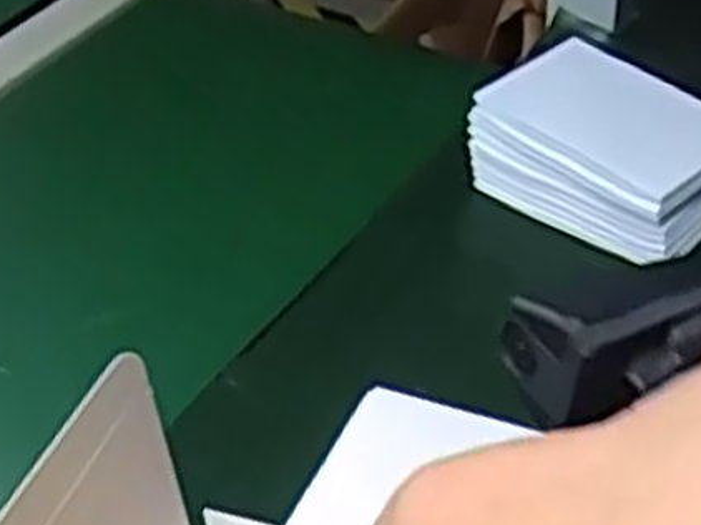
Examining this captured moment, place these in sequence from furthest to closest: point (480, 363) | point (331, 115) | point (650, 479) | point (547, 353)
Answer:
1. point (331, 115)
2. point (480, 363)
3. point (547, 353)
4. point (650, 479)

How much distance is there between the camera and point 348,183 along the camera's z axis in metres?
0.900

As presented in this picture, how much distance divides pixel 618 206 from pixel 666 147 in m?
0.036

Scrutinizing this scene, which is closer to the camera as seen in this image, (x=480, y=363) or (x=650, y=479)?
(x=650, y=479)

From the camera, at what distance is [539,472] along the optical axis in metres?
0.230

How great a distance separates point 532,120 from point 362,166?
0.334m

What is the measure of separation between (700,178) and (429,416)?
0.166 metres

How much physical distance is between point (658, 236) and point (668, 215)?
14 mm

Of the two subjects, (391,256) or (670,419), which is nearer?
(670,419)

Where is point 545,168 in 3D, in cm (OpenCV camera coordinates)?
(8.7, -4.2, 56.1)

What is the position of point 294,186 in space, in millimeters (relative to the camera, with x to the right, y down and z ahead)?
(-41, -55, 918)

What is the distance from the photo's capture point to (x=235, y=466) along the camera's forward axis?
1.746 feet

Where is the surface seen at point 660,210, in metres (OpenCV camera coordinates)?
(0.130, -0.022, 0.526)

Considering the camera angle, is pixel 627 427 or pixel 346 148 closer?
pixel 627 427

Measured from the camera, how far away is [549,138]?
551mm

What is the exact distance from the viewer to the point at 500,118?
56.5cm

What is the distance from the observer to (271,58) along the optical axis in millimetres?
842

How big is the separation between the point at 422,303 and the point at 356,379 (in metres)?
0.046

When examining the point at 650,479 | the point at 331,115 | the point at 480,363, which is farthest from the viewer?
the point at 331,115

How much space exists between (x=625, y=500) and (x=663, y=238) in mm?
337

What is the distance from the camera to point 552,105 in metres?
0.557

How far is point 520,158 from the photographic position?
0.568 meters

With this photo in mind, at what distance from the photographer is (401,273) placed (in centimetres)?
55.7
